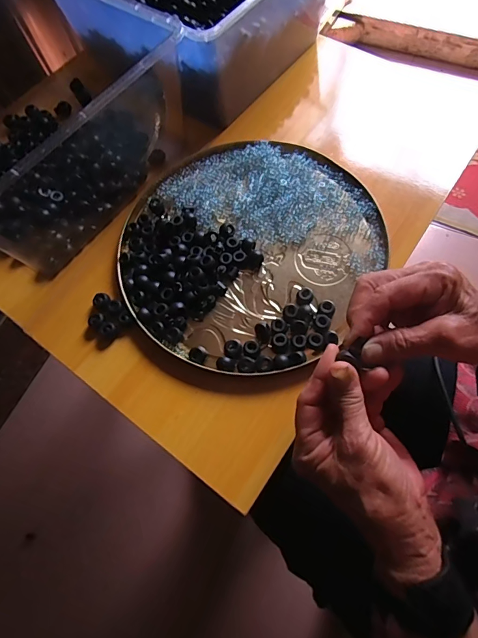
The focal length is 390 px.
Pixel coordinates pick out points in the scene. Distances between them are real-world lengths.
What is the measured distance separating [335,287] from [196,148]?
278 mm

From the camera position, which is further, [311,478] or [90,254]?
[90,254]

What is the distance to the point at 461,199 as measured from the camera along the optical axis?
1014 millimetres

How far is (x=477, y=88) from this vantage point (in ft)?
3.969

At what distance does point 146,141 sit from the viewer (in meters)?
0.508

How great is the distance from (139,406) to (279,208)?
10.39 inches

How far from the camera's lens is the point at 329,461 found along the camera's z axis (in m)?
0.273

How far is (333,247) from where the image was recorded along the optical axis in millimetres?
428

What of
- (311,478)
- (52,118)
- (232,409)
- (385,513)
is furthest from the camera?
(52,118)

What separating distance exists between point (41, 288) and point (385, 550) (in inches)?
16.33

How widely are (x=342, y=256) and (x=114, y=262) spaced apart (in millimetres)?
258

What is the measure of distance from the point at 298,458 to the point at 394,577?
92 millimetres

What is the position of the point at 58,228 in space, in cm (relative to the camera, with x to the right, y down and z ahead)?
(-20.7, -10.6, 45.5)

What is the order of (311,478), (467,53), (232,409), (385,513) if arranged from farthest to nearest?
(467,53) > (232,409) > (311,478) > (385,513)

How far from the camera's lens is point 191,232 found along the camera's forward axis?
445 millimetres

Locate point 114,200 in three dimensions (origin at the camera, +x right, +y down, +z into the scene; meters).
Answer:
(-0.148, -0.144, 0.468)

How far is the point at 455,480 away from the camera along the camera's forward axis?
37.7 centimetres

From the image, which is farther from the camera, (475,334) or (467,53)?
(467,53)

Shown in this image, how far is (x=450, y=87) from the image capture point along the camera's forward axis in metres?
1.300

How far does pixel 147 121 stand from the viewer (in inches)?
20.23

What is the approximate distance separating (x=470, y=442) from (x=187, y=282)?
0.321 metres

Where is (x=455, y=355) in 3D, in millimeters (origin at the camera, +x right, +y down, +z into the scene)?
(151, 25, 261)

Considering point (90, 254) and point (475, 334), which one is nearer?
point (475, 334)
